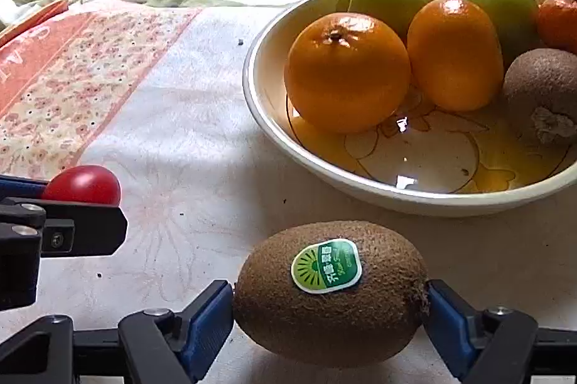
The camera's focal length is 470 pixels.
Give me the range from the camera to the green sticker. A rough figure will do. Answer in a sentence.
Measured from the camera, the green sticker is 0.12 m away.

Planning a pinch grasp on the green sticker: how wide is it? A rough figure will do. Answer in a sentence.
The real width of the green sticker is roughly 0.02 m.

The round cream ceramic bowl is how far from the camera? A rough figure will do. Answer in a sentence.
The round cream ceramic bowl is at a depth of 0.25 m.

